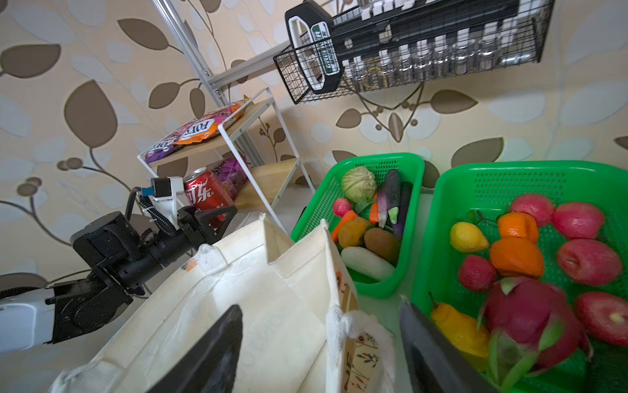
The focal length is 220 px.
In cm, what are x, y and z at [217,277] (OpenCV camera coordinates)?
(-14.2, 11.0, 29.8)

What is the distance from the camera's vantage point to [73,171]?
1.753ft

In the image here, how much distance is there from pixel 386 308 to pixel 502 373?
0.666 ft

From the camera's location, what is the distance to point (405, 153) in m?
0.57

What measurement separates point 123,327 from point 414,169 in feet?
1.88

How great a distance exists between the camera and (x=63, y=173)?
522 mm

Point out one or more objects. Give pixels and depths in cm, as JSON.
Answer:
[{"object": "brown potato", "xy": [382, 243], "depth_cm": 44.7}]

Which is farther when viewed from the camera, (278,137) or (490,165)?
(278,137)

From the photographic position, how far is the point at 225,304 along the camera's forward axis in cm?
31.2

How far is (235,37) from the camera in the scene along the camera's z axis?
2.023 ft

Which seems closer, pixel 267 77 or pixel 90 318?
pixel 90 318

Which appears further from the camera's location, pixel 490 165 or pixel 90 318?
pixel 490 165

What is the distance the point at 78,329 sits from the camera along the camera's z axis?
314 mm

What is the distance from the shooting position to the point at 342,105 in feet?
1.91

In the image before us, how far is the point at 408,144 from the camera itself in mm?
564

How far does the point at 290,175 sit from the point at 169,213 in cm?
29.3

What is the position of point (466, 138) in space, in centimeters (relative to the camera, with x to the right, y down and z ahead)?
(31.9, -11.0, 48.6)
